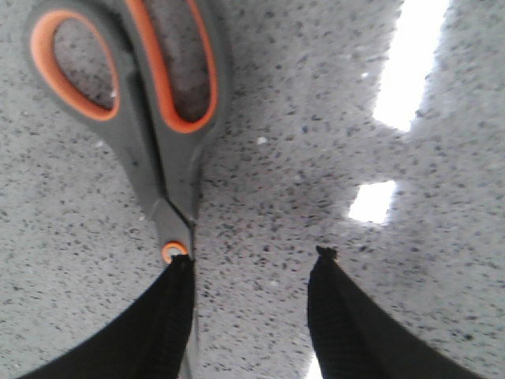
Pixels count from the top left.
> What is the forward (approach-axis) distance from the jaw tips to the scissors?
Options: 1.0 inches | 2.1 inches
2.1 inches
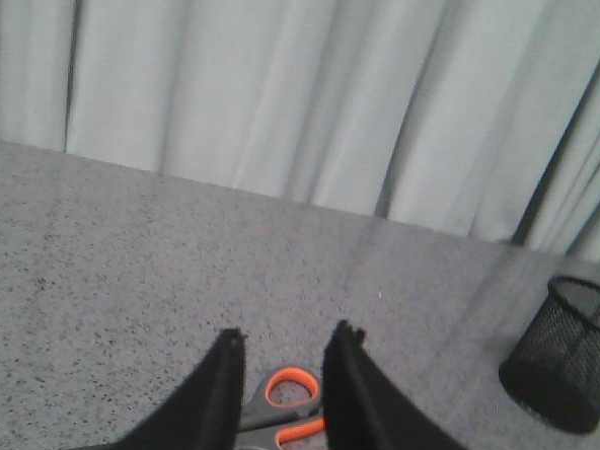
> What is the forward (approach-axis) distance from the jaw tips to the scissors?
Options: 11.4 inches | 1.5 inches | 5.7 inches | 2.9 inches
5.7 inches
